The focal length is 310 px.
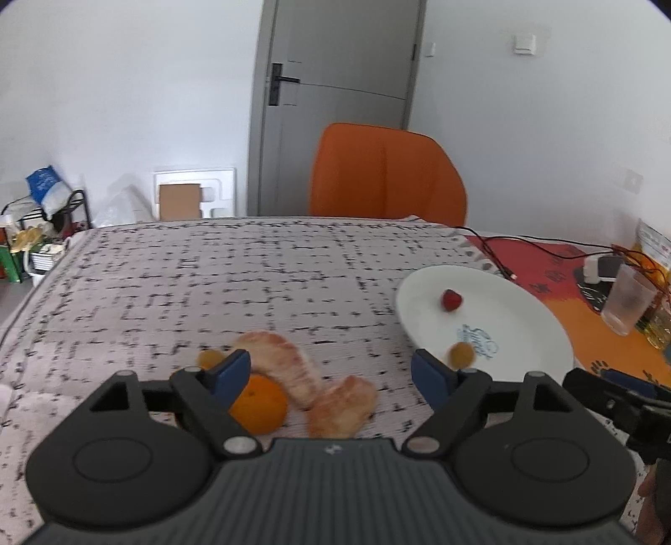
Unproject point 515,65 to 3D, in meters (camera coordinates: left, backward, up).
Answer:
(-0.673, -0.799, 0.797)

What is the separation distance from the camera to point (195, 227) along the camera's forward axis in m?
0.458

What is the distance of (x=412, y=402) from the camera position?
0.778 feet

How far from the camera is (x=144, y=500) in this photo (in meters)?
0.037

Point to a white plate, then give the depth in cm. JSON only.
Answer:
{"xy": [524, 331], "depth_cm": 31.3}

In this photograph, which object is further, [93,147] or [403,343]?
[93,147]

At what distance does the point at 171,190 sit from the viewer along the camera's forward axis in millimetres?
1463

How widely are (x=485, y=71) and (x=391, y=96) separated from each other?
654 millimetres

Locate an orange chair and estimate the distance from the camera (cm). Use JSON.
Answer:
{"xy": [386, 176], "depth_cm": 81.6}

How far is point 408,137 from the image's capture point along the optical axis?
32.19 inches

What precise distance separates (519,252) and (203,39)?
5.389 feet

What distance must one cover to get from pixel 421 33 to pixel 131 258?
6.012ft

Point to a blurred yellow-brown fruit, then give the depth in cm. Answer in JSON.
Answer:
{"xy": [461, 354], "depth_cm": 26.0}

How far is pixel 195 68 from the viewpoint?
1.194 metres

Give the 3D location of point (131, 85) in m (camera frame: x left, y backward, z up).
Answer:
(1.050, -1.128, 1.013)

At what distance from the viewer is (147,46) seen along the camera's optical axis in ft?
3.393

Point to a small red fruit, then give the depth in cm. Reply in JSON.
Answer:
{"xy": [451, 299], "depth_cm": 33.4}

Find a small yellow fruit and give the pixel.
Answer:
(209,357)

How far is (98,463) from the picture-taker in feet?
0.138

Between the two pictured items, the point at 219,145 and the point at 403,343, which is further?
the point at 219,145

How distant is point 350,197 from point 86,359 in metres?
0.661

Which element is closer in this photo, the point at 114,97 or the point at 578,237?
the point at 578,237
